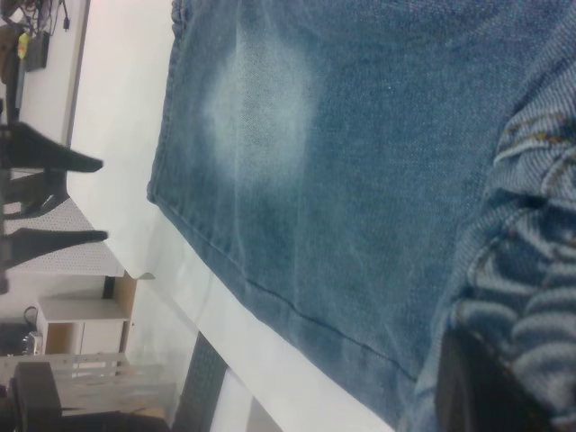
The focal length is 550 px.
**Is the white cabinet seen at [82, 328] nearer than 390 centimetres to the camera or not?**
yes

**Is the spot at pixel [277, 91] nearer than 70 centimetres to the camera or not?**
yes

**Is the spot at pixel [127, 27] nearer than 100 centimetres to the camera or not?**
yes

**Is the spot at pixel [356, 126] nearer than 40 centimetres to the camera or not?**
yes

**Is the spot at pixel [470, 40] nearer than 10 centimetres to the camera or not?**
no

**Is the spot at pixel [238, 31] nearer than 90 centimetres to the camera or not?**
yes

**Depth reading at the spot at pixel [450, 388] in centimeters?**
11 centimetres

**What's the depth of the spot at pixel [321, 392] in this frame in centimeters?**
28 centimetres

